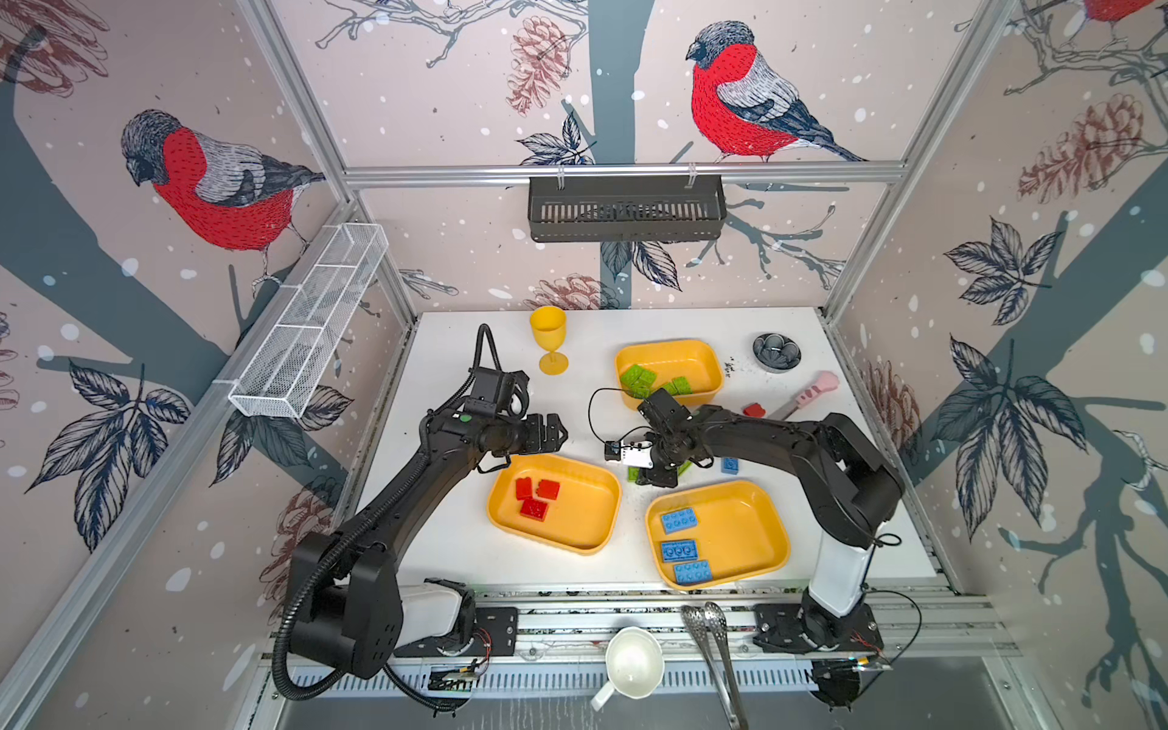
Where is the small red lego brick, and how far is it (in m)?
(522, 486), 0.917 m
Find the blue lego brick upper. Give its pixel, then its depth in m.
(681, 550), 0.812 m
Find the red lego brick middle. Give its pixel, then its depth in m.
(545, 489), 0.907 m
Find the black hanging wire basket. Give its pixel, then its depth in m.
(559, 211), 0.972 m
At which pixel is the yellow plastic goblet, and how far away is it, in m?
(548, 323), 1.056 m
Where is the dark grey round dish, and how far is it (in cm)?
(773, 351), 113.3 cm
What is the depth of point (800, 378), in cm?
108.7
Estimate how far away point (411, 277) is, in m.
1.208
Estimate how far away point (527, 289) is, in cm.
123.7
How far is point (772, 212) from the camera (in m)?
1.070
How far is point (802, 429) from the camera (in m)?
0.551
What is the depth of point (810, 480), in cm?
50.6
